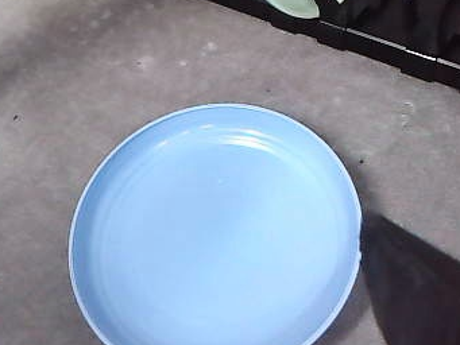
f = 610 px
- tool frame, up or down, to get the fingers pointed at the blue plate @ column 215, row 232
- Down.
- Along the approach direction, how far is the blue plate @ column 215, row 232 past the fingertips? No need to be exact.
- 26 centimeters.
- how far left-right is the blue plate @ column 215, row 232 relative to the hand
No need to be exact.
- Right 4 centimeters.
